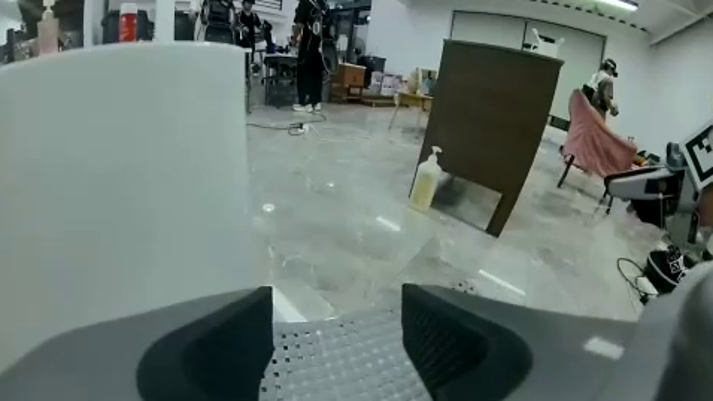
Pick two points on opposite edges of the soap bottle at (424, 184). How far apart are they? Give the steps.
Physical span ~ 30.1 cm
Endpoints: (416, 209), (437, 147)
Apparent span = sqrt((437 - 416)**2 + (209 - 147)**2) = 65 px
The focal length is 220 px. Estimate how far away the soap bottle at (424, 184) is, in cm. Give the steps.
Depth = focal length * physical span / apparent span = 220 * 30.1 / 65 = 101.9 cm
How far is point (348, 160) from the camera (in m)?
1.536
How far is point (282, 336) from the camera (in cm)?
45.1
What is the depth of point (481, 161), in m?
0.857
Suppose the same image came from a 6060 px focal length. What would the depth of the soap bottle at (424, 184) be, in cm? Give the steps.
Depth = focal length * physical span / apparent span = 6060 * 30.1 / 65 = 2806.2 cm
